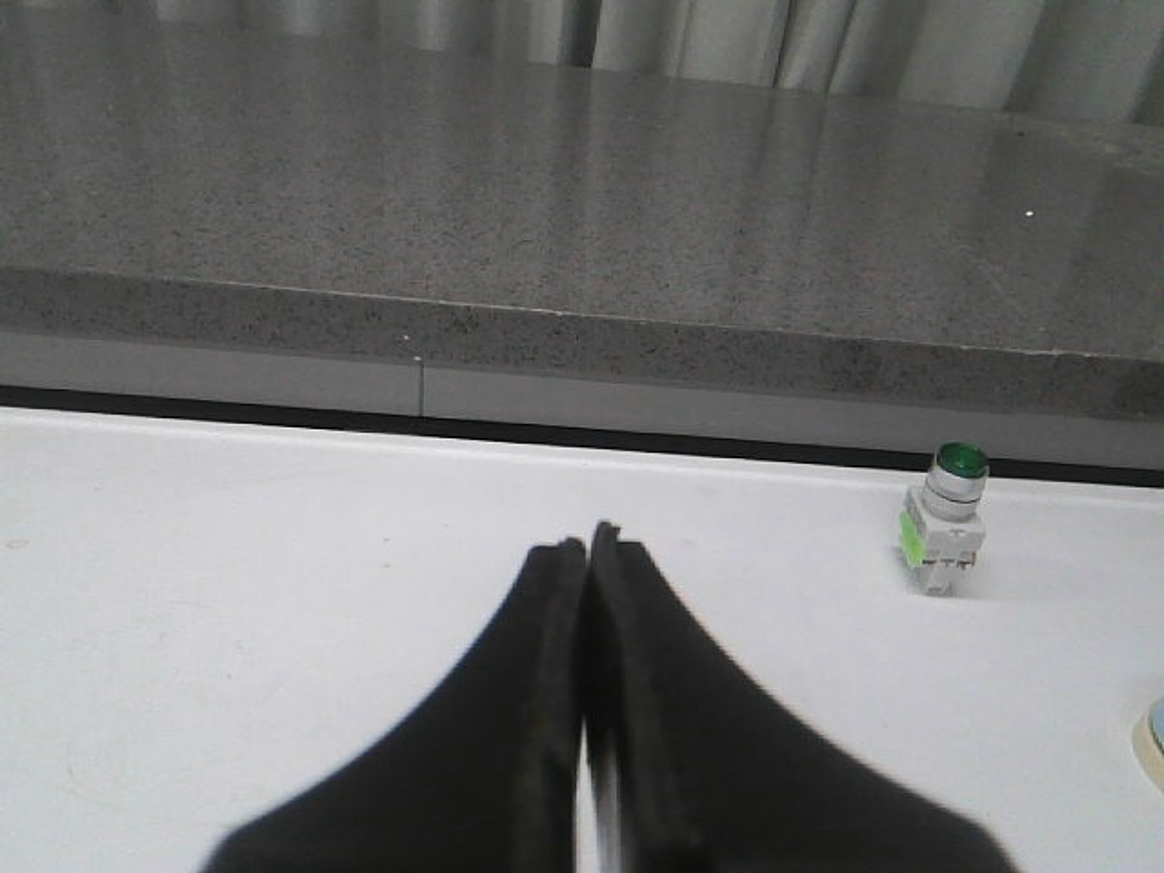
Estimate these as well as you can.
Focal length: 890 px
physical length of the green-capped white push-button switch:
84mm
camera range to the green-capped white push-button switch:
456mm
